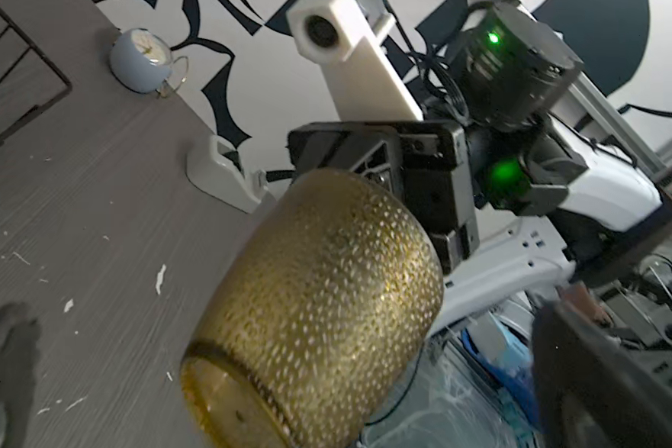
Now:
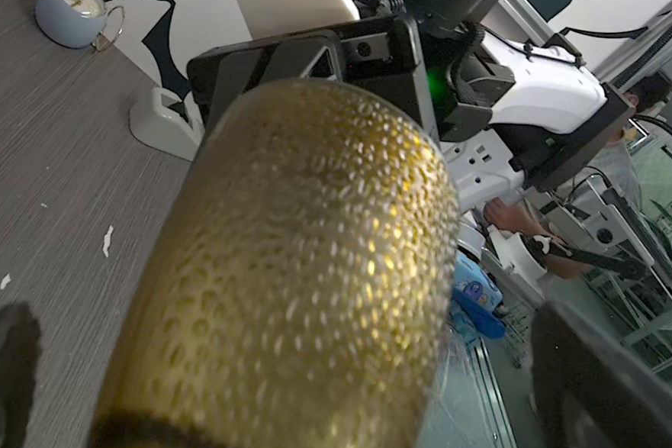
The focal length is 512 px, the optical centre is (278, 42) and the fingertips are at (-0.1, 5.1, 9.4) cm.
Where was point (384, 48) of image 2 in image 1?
[434, 147]
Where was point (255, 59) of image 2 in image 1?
[333, 139]
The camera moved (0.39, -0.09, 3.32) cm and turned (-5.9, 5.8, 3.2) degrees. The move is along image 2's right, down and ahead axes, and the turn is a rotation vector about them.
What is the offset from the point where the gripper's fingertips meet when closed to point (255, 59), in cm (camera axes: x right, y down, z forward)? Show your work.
Match in image 1: (333, 139)
Lens distortion: small, but non-square pixels can throw off triangulation
Depth: about 20.0 cm
Right of the camera = (x - centre x) * depth / focal length = (255 - 278) * 20.0 / 512 = -0.9 cm
Down from the camera = (y - centre y) * depth / focal length = (59 - 42) * 20.0 / 512 = 0.7 cm
Offset = (right, down, depth) - fingertips = (-0.9, 0.7, 20.0) - (-0.1, 5.1, 9.4) = (-0.8, -4.4, 10.6) cm
Would the fingertips close on that exact spot? no
